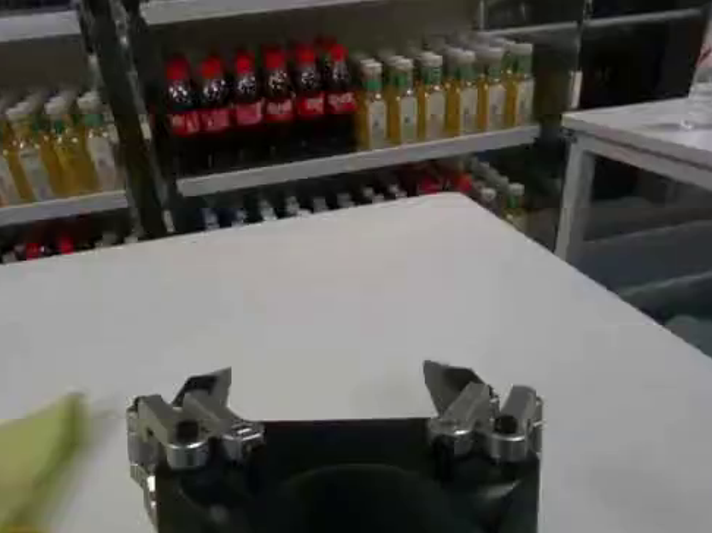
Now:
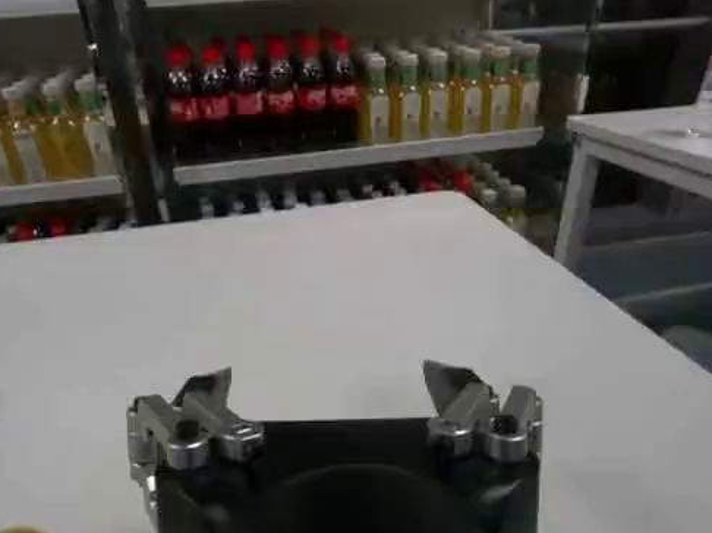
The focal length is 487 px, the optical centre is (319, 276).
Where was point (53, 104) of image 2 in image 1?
[57, 123]
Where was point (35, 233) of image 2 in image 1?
[43, 250]
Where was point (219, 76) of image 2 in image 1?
[218, 89]
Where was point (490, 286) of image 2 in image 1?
[494, 283]
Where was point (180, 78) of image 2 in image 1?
[181, 92]
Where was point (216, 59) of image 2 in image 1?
[214, 72]
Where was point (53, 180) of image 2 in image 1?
[59, 197]
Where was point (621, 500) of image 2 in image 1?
[630, 481]
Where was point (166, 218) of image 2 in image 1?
[171, 230]
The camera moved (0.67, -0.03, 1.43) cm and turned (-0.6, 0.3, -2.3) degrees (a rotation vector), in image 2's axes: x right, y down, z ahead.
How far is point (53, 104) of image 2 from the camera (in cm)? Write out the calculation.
In image 1: (57, 123)
Lens distortion: small
Without the rotation = (57, 123) rotated by (0.6, -0.3, 2.3) degrees = (59, 106)
Parallax in x = 59 - 53 = 6 px, too small to triangulate
Depth by eye: about 101.9 cm
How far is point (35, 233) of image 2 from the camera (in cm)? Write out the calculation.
In image 1: (43, 250)
Lens distortion: small
Without the rotation = (43, 250) rotated by (0.6, -0.3, 2.3) degrees = (41, 234)
Parallax in x = 41 - 35 = 6 px, too small to triangulate
Depth by eye: about 113.3 cm
